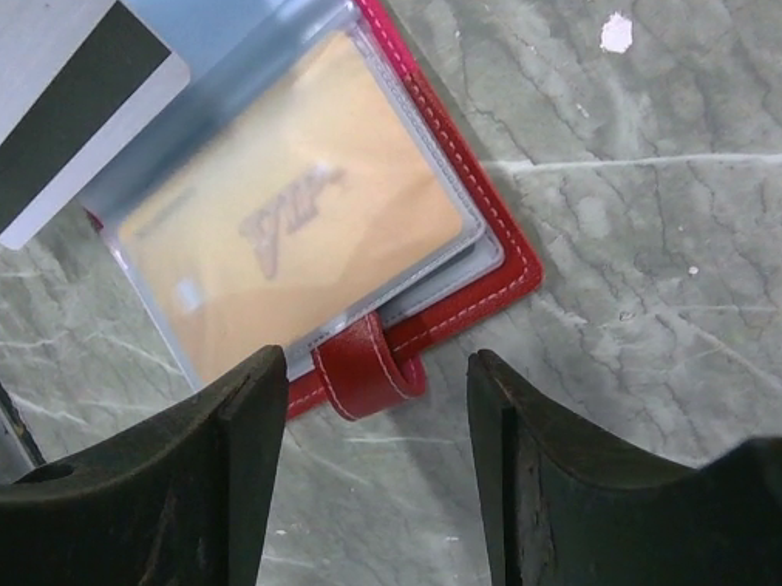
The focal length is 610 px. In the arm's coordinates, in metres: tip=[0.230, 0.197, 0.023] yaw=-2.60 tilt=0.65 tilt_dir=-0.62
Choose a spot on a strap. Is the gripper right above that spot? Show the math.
Strap: pixel (359, 359)
Where the gripper would land: (386, 353)
Offset right in the picture: about -0.005 m
Offset up in the picture: about -0.001 m
Picture right, in the arm's axes = (cos(yaw), sin(yaw)) = (cos(-2.60), sin(-2.60)) = (-0.857, -0.516)
Picture up, in the arm's axes = (-sin(yaw), cos(yaw)) = (0.516, -0.857)
Move = offset right * picture right + offset up * picture up = -0.005 * (-0.857, -0.516) + (-0.001) * (0.516, -0.857) = (0.004, 0.003) m
Goal = tip + move = (0.230, 0.197) + (0.004, 0.003) = (0.234, 0.200) m
Distance to move = sqrt(0.004^2 + 0.003^2) = 0.005 m
Lined up (within 0.02 m)? 0.005 < 0.02, so yes
